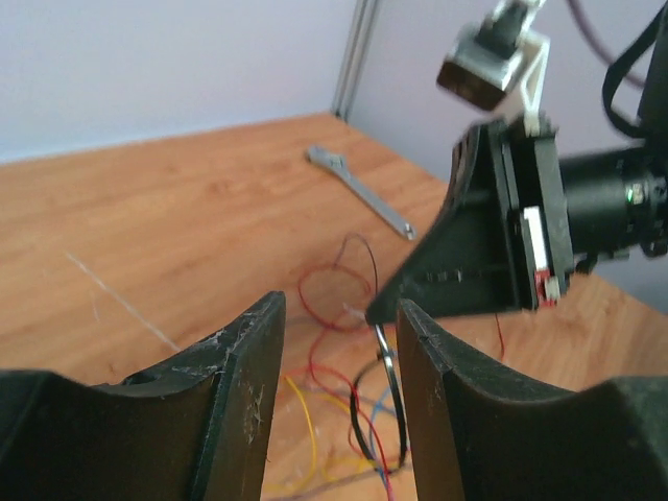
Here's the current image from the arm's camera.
Q1. Is the spot at pixel x=467, y=17 nearer the camera than the spot at pixel x=436, y=447 is? Answer yes or no.
A1. No.

Q2. Checking: how far is the spot at pixel x=574, y=381 from my camera right now (cm)?
A2. I'd estimate 43 cm.

Q3. Which is closer to the camera if you compare the spot at pixel x=117, y=135 and the spot at pixel x=486, y=431?
A3. The spot at pixel x=486, y=431 sits closer.

Q4. does the spot at pixel x=176, y=275 sit closer to the lens than the spot at pixel x=404, y=238 does
Answer yes or no.
A4. Yes.

